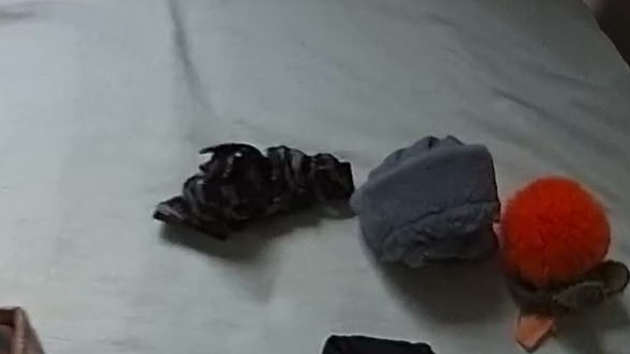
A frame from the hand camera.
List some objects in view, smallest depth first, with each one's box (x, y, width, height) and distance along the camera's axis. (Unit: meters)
gray fabric hat: [352, 136, 148, 130]; 0.362 m
orange pom-pom: [500, 176, 112, 113]; 0.370 m
black scrunchie: [154, 143, 200, 97]; 0.387 m

